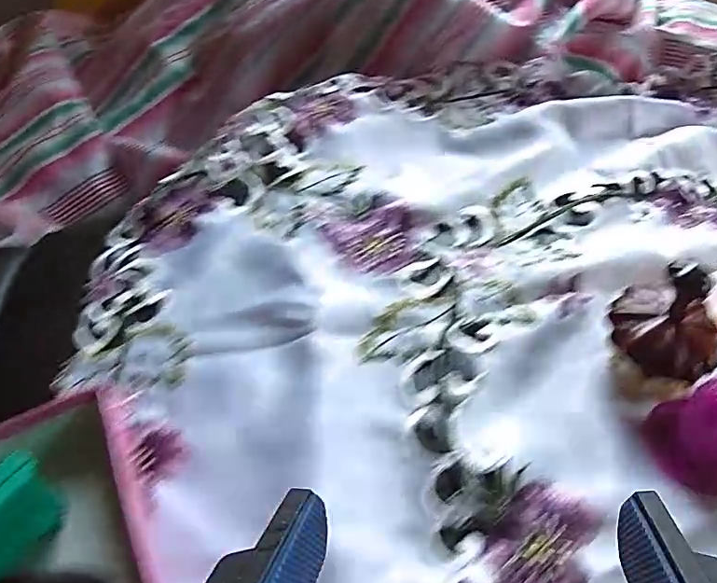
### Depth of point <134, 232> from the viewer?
371 mm

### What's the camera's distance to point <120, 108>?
557 mm

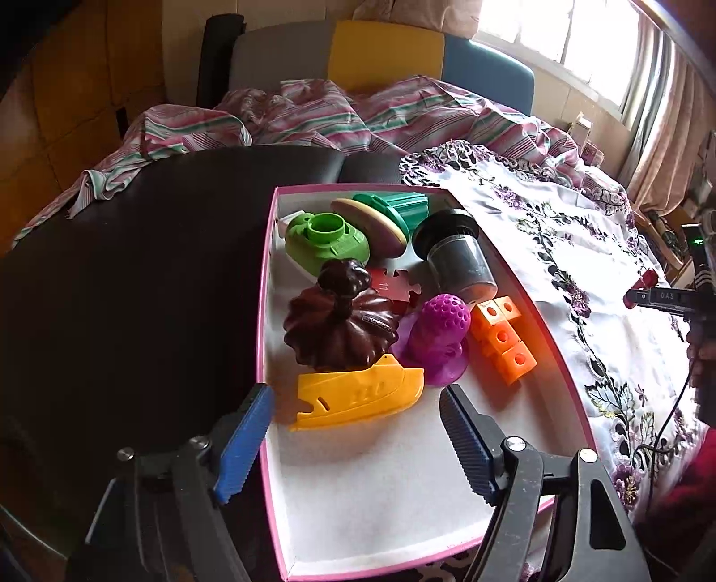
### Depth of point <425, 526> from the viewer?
110 mm

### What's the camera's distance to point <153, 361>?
159 mm

